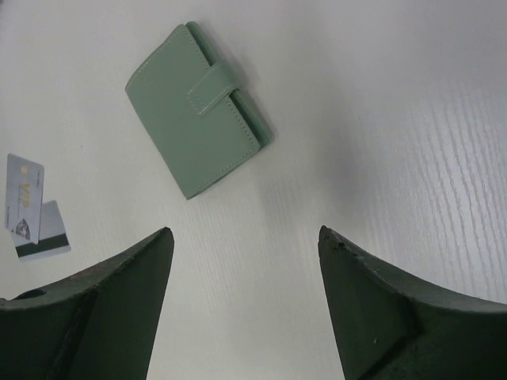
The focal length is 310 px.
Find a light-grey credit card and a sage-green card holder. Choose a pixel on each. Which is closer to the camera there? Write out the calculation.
Light-grey credit card: pixel (25, 174), depth: about 31.7 cm
Sage-green card holder: pixel (203, 124), depth: about 21.8 cm
Depths: 21.8 < 31.7
Closer to the camera: sage-green card holder
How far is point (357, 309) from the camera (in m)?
0.10
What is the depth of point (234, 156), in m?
0.21
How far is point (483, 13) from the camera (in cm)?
16.6
